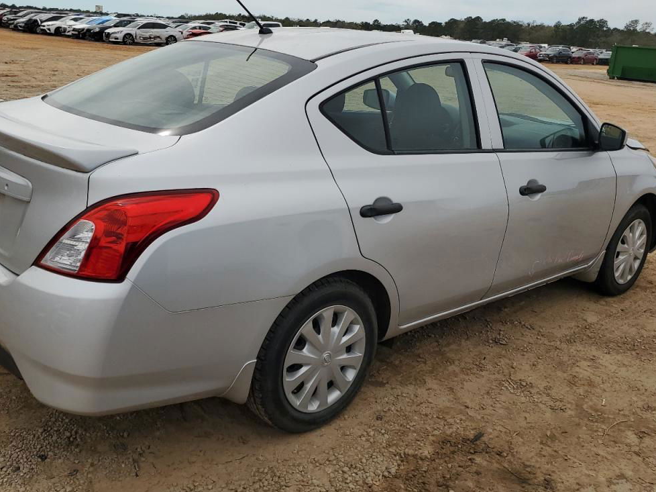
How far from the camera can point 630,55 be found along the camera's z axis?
33634mm

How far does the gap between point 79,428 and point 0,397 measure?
0.45 metres

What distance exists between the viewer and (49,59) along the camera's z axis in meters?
21.3

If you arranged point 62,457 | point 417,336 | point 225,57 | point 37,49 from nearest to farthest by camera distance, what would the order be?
point 62,457, point 225,57, point 417,336, point 37,49

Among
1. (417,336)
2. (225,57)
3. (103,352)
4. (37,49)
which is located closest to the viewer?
(103,352)

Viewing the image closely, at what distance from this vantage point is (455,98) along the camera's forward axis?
3.49m

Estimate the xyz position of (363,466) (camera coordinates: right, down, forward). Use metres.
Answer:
(0.15, 0.92, 2.80)

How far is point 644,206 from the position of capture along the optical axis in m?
4.79

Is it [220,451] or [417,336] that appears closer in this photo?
[220,451]

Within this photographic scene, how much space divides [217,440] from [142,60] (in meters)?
1.98

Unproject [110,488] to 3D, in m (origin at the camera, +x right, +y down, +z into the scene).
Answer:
(-0.84, 0.93, 2.55)

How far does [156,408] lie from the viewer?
304 cm

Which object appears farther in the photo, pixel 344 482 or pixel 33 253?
pixel 344 482

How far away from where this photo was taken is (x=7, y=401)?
2.98m

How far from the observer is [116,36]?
35752 millimetres

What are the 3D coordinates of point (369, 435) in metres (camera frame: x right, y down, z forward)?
(0.19, 0.85, 3.01)

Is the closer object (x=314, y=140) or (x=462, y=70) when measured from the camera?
(x=314, y=140)

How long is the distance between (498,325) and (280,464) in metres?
2.00

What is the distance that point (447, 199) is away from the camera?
3164mm

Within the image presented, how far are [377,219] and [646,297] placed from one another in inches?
118

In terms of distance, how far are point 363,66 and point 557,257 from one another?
5.95 feet

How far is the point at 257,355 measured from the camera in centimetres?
260

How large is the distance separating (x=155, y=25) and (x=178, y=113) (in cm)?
3673
